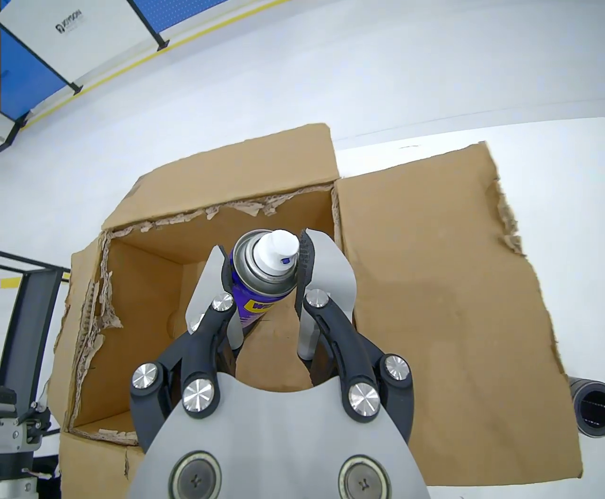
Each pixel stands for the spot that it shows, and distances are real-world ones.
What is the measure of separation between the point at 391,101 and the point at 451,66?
0.407 metres

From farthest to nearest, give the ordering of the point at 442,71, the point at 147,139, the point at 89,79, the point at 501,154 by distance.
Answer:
1. the point at 89,79
2. the point at 147,139
3. the point at 442,71
4. the point at 501,154

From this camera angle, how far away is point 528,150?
1.037ft

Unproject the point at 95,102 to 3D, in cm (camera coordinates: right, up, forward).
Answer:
(-198.8, 146.4, 224.0)

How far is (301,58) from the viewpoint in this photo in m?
1.530

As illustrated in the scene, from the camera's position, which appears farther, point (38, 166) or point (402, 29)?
point (38, 166)

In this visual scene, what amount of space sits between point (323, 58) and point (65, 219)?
7.425ft

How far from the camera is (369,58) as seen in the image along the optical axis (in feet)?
4.426

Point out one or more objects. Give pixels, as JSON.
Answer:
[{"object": "box", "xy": [426, 284]}, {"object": "spray can", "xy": [263, 277]}]

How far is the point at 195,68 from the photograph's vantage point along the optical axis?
6.169 feet

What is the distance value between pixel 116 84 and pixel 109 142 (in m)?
0.891

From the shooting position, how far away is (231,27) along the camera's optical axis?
195.2 centimetres

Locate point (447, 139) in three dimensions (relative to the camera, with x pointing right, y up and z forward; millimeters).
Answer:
(269, 176, 363)

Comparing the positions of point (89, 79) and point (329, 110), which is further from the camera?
point (89, 79)

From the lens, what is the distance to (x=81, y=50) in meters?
2.170

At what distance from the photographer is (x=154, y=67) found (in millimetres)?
2107

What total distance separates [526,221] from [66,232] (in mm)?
2444

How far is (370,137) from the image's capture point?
3.810 ft
